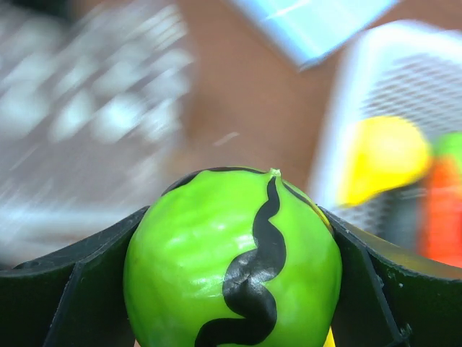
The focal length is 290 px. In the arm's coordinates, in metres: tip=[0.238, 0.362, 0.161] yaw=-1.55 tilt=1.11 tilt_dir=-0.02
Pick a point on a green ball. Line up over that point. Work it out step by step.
Green ball: at (233, 262)
Spot straight below the gripper: (234, 212)
Error right in the image ~ -0.004 m
Error up in the image ~ -0.022 m
Image right, in the arm's axes = (cos(yaw), sin(yaw)) = (cos(-1.55), sin(-1.55)) = (0.021, -1.000)
Image up, in the arm's axes = (-sin(yaw), cos(yaw)) = (1.000, 0.021)
Move = error right * image right + error up * image up = -0.004 * (0.021, -1.000) + (-0.022) * (1.000, 0.021) = (-0.022, 0.004) m
Goal = tip + move = (0.238, 0.362) + (-0.022, 0.004) = (0.216, 0.366) m
Length of the move = sqrt((-0.022)**2 + 0.004**2) = 0.022 m
Lined up before the move (within 0.02 m)? 0.022 >= 0.02, so no
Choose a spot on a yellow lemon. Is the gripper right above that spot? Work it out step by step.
Yellow lemon: at (390, 155)
Spot straight below the gripper: (234, 212)
Error right in the image ~ 0.153 m
Error up in the image ~ 0.064 m
Image right, in the arm's axes = (cos(yaw), sin(yaw)) = (cos(-1.55), sin(-1.55)) = (0.021, -1.000)
Image up, in the arm's axes = (-sin(yaw), cos(yaw)) = (1.000, 0.021)
Move = error right * image right + error up * image up = 0.153 * (0.021, -1.000) + 0.064 * (1.000, 0.021) = (0.067, -0.152) m
Goal = tip + move = (0.238, 0.362) + (0.067, -0.152) = (0.305, 0.210) m
Length of the move = sqrt(0.067**2 + (-0.152)**2) = 0.166 m
Lined up (within 0.02 m)? 0.166 >= 0.02, so no
